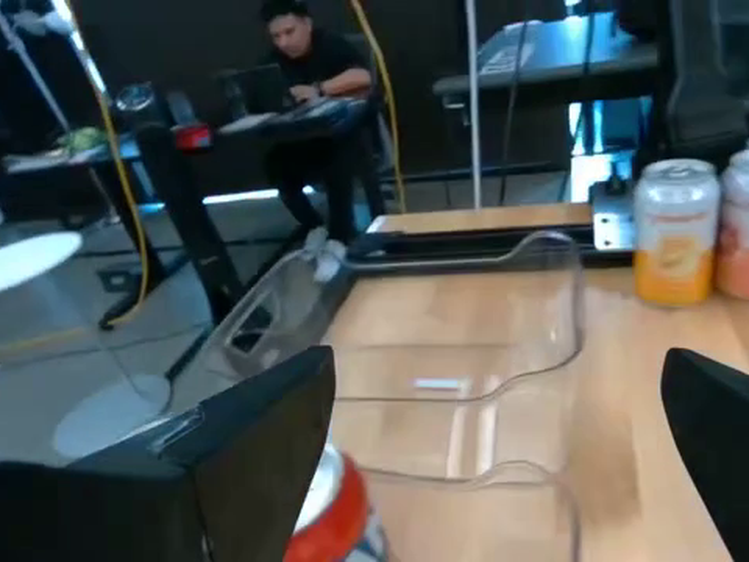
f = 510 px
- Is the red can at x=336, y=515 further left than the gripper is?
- yep
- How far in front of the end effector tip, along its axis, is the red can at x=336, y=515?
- 61 millimetres
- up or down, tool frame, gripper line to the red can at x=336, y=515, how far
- 100 millimetres down
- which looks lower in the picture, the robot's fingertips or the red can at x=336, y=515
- the red can at x=336, y=515
